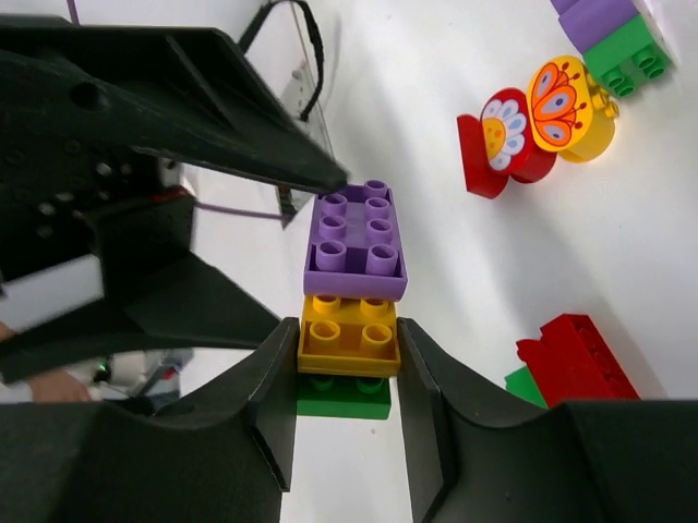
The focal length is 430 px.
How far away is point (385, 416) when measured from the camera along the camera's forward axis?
147 mm

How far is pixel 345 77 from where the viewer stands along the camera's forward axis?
524 mm

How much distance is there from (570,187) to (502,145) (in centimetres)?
5.5

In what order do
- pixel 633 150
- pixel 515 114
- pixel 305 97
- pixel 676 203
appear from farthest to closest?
pixel 305 97 → pixel 515 114 → pixel 633 150 → pixel 676 203

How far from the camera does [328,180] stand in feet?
0.483

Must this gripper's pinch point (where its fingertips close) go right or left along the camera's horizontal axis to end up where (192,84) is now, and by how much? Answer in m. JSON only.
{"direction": "left", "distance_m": 0.054}

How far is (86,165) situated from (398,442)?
327 mm

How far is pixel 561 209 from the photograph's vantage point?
0.293m

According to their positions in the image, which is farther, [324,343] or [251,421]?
[324,343]

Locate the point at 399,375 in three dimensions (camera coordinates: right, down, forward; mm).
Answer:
(13, 33, 131)

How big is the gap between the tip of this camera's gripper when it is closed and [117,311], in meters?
0.116

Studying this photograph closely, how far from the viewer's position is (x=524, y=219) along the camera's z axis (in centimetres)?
31.5

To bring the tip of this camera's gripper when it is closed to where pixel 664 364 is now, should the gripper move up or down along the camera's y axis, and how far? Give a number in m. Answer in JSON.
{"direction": "down", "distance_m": 0.033}

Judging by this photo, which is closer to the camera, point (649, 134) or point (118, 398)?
point (649, 134)

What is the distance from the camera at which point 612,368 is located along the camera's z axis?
251 mm

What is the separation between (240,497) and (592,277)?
26.8 centimetres

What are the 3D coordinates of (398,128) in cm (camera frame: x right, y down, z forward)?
(4.2, -14.1, 43.5)

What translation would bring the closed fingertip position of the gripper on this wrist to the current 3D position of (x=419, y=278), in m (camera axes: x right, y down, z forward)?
(0.059, -0.011, 0.242)

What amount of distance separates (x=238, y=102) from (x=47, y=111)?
60mm

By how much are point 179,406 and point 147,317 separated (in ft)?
0.444

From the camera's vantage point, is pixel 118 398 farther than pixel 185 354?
Yes

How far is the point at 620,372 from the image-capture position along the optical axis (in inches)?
9.84

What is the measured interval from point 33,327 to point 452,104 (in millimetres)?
345

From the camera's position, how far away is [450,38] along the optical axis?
391 millimetres

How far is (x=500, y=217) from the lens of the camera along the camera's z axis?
33.1 centimetres

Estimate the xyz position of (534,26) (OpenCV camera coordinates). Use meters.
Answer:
(0.135, -0.183, 0.323)

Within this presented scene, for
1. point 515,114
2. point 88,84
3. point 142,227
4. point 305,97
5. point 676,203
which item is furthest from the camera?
point 305,97
